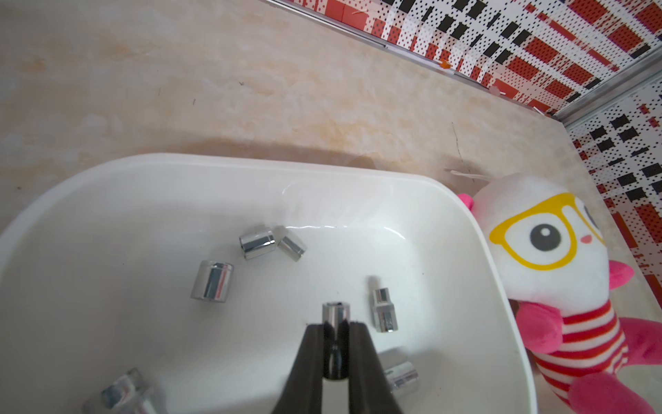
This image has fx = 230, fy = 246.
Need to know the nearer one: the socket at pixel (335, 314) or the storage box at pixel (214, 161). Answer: The socket.
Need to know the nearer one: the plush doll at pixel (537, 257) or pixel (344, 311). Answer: Pixel (344, 311).
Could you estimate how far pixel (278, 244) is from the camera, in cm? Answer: ~17.3 centimetres.
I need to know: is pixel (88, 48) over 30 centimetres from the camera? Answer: No.
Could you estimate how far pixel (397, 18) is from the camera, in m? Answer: ~0.384 metres.
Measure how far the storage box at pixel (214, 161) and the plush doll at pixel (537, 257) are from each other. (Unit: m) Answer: ~0.243 metres.
